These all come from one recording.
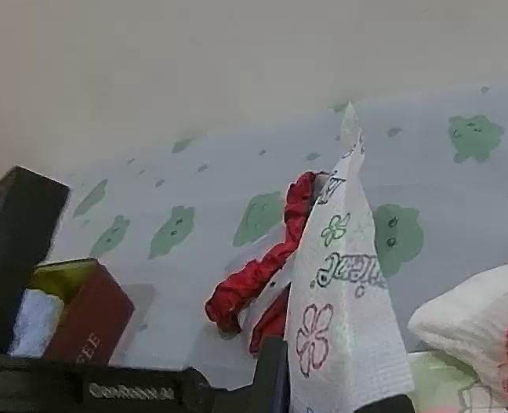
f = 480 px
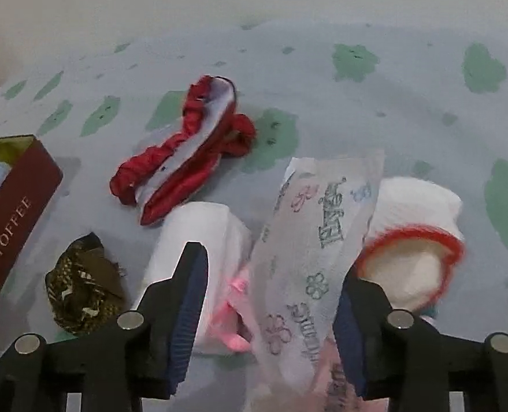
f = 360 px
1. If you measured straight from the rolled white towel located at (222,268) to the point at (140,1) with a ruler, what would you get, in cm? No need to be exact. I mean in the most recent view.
Roughly 42 cm.
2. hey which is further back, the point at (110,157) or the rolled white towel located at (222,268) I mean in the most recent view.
The point at (110,157).
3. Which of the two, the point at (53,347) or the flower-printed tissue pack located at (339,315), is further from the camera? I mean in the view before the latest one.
The point at (53,347).
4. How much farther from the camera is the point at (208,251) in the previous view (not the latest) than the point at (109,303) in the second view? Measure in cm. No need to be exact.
20 cm.
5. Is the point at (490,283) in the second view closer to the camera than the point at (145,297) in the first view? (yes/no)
Yes.
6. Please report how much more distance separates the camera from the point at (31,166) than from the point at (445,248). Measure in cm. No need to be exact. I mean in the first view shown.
Roughly 55 cm.
